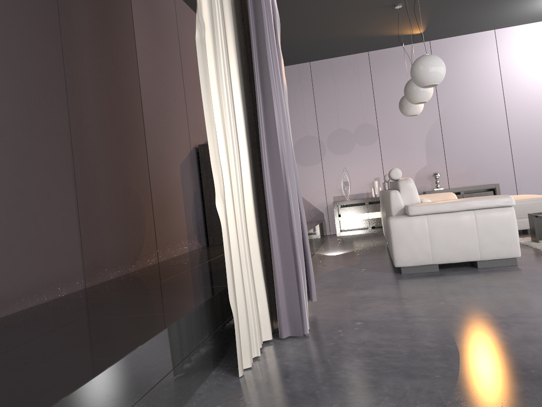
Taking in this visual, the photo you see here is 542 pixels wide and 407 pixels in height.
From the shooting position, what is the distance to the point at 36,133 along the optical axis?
8.52 feet

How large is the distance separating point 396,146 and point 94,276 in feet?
19.4

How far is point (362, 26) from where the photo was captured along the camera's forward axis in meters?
6.65

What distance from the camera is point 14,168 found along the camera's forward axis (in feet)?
7.86

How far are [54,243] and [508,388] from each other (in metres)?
2.30

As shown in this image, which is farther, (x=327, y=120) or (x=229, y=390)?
(x=327, y=120)

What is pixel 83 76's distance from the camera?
3.11 metres

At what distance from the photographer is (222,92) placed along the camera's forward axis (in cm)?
215

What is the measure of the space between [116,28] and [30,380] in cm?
298

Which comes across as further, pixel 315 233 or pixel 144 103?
pixel 315 233

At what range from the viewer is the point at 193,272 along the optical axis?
3018 mm

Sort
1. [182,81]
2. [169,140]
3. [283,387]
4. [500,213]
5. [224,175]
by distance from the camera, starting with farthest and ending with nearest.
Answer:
[182,81], [169,140], [500,213], [224,175], [283,387]

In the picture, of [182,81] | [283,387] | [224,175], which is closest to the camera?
[283,387]

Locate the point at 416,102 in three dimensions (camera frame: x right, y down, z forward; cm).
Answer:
(157, -84, 504)

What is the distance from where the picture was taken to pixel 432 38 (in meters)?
7.62

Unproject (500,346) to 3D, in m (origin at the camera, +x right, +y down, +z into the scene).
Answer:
(0.94, 0.68, 1.91)

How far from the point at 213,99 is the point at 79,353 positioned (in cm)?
112

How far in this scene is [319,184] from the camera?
8.06 metres

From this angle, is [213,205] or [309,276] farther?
[213,205]

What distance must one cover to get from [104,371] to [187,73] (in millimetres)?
4139

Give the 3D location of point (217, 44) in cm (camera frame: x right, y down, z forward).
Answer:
(-25, -62, 216)

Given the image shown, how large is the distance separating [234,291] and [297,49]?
5.98 metres

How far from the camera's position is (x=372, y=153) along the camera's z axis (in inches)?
310
